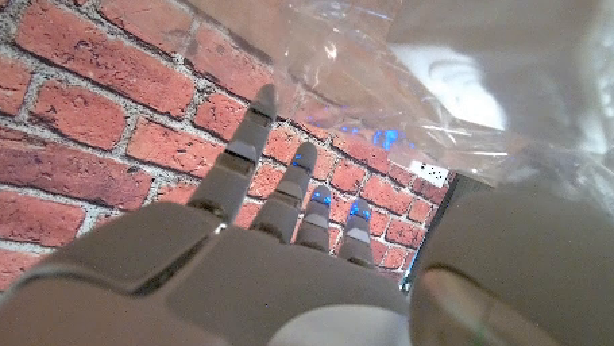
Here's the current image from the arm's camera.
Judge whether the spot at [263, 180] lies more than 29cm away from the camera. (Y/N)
Y.
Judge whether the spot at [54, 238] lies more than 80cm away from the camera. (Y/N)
N.
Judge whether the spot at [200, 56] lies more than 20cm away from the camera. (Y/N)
Y.
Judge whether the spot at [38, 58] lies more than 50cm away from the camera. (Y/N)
N.
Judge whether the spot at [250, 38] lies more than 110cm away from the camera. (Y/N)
N.
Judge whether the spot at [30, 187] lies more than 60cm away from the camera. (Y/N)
N.
